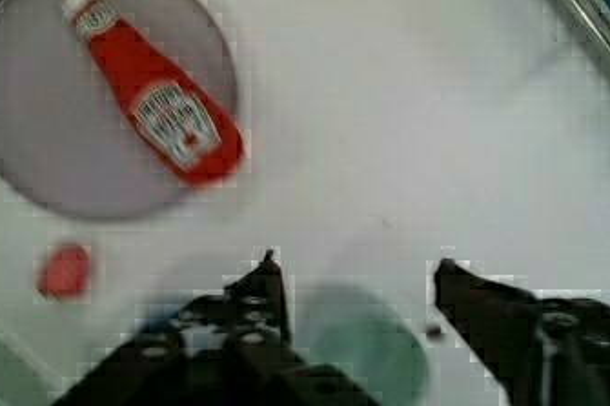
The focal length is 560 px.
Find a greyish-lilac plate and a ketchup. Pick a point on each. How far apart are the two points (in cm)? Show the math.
Greyish-lilac plate: pixel (30, 124), depth: about 52.9 cm
Ketchup: pixel (153, 106), depth: about 49.7 cm
Offset in the image plane: about 12.2 cm
Depth offset = 52.9 - 49.7 = 3.2 cm
Straight-line distance = sqrt(offset in the image plane^2 + depth offset^2) = sqrt(12.2^2 + 3.2^2) = 12.6 cm
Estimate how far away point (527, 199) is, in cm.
55.2
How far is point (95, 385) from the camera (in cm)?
9.5
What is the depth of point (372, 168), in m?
0.553
